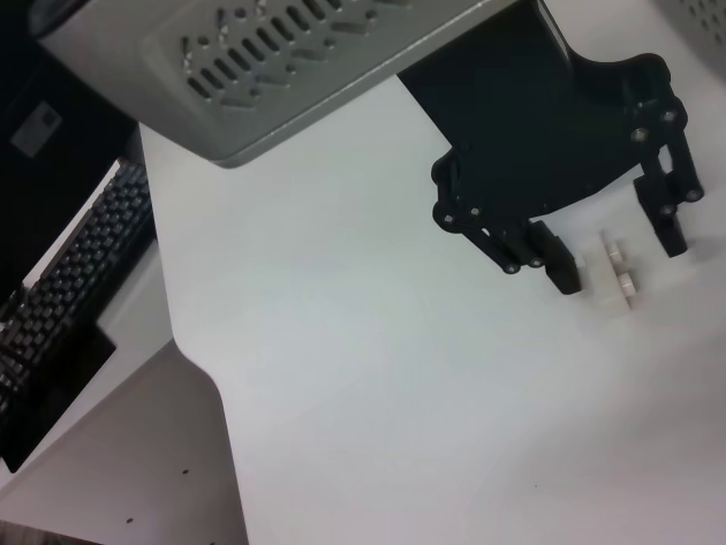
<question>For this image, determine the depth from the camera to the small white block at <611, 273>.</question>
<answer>28.7 centimetres</answer>
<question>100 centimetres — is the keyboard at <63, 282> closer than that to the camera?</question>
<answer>yep</answer>
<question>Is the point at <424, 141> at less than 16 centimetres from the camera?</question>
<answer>nope</answer>
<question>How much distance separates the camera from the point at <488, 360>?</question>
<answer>30.0 centimetres</answer>
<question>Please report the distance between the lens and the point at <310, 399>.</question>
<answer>33.9 centimetres</answer>
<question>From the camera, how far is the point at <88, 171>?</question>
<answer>74.0 centimetres</answer>
